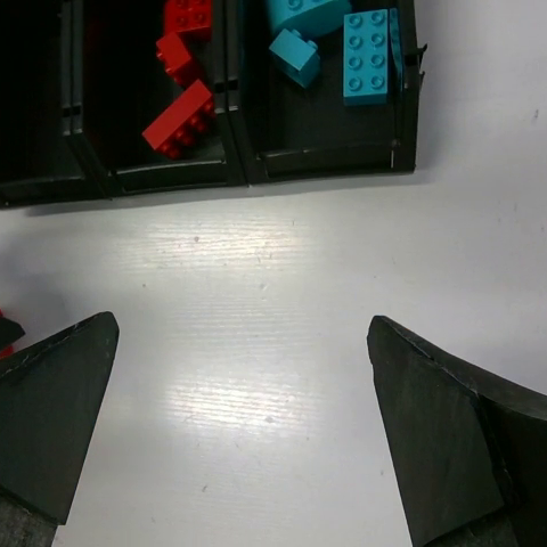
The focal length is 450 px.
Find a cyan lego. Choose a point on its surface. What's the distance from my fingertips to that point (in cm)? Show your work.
Where the fingertips would meet: at (240, 326), depth ≈ 14.9 cm
Cyan lego: at (296, 57), depth ≈ 33.1 cm
Forward = object depth − fingertip depth = 33.1 − 14.9 = 18.2 cm
Right of the fingertips ≈ 3.5 cm
Down from the fingertips ≈ -17.7 cm
Distance = √(forward² + right² + down²) = √(18.2² + 3.5² + (-17.7)²) = 25.6 cm
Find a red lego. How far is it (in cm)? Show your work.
Location: (174, 131)
Opposite edges: (169, 107), (197, 135)
Apparent size = √((197 − 169)² + (135 − 107)²) = 40 px
True size ≈ 3.0 cm
Distance from the camera = focal length × true size ÷ apparent size = 450 × 3.0 ÷ 40 = 33.8 cm
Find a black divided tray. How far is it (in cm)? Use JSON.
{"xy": [83, 59], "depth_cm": 32.7}
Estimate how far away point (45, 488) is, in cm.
10.1
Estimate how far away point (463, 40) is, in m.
0.33
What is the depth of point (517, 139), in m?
0.32
